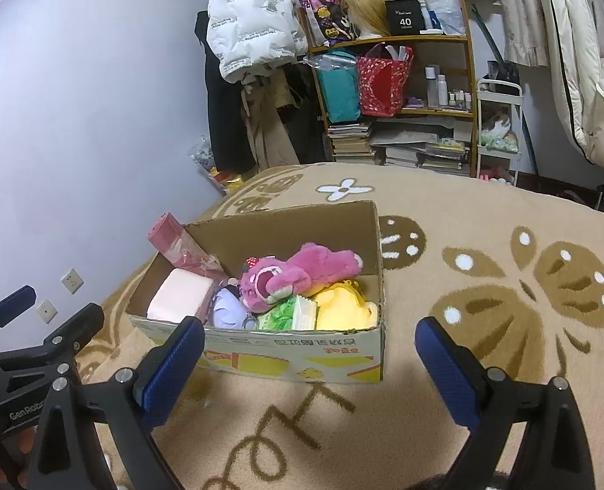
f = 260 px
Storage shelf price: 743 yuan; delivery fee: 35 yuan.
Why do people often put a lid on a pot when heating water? A lid traps heat and steam, so the water boils faster.
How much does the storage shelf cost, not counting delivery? 743 yuan
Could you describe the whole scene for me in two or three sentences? The view looks across a tan blanket with brown flower designs, where an open cardboard box holds colorful plush toys and packages. Behind it are hanging clothes and a wooden shelf filled with bags, bottles and stacks of paper. Black gripper arms with blue pads reach in from the bottom of the picture.
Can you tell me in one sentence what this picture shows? A robot gripper is facing an open cardboard box of soft toys and packages on a patterned tan blanket, with shelves and hanging clothes behind it.
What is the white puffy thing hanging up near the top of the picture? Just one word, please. Jacket
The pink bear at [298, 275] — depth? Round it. 23cm
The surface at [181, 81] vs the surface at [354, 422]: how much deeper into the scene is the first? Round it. 83cm
